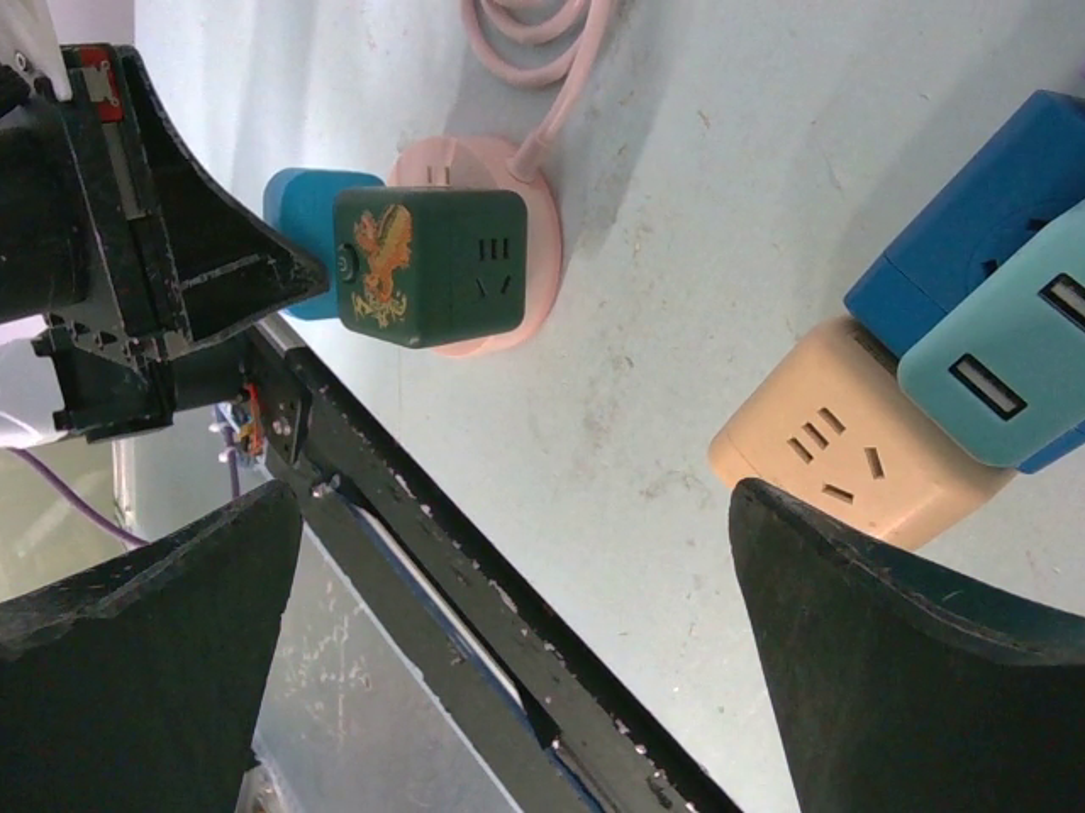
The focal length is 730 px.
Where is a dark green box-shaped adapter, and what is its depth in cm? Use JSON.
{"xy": [431, 241], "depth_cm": 25.5}
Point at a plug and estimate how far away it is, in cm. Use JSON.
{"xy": [829, 436], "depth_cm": 18.3}
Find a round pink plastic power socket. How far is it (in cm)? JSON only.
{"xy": [441, 161], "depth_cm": 32.3}
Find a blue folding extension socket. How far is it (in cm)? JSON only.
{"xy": [1055, 160], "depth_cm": 14.8}
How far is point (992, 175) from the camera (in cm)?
15.5
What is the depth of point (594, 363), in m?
0.322
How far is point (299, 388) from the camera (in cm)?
51.9
